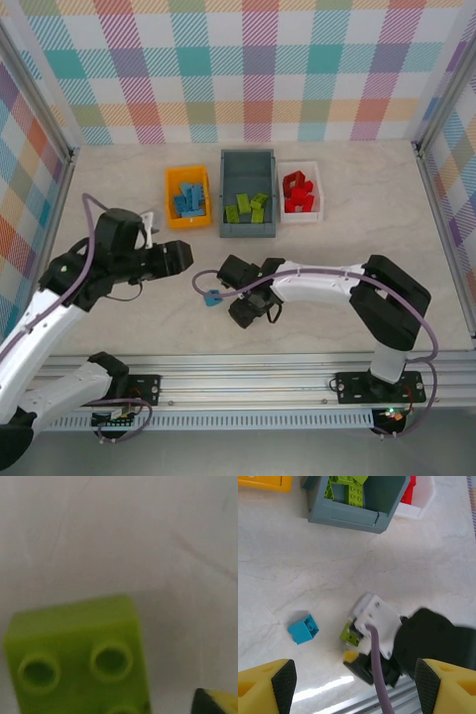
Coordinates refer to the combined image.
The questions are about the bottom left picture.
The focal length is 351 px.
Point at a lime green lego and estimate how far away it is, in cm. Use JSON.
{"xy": [80, 671], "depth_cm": 8.0}
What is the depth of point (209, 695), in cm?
8.4
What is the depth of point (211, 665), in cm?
10.1
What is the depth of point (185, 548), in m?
0.09
